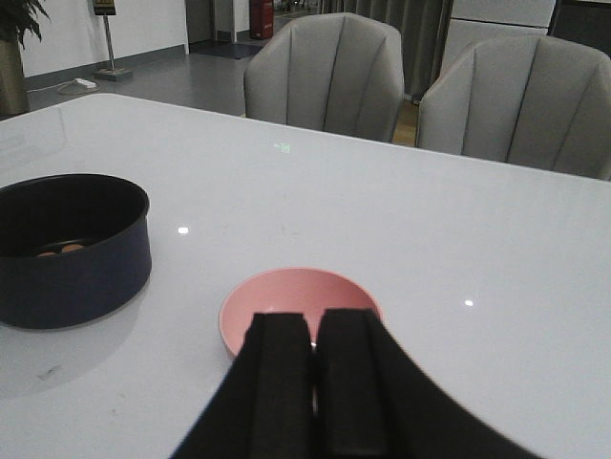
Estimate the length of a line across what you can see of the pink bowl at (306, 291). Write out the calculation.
Physical size: about 13.3 cm
Edges: (219, 318), (367, 293)
Size in pixels = sqrt((367 - 219)^2 + (318 - 293)^2) = 150 px
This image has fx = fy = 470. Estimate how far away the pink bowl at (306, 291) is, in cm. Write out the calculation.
Distance = focal length * physical size / size in pixels = 470 * 13.3 / 150 = 41.7 cm
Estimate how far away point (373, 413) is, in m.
0.082
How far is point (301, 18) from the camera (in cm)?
136.0
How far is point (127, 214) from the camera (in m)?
0.558
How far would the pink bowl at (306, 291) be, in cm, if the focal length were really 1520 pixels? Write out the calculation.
Distance = focal length * physical size / size in pixels = 1520 * 13.3 / 150 = 134.8 cm
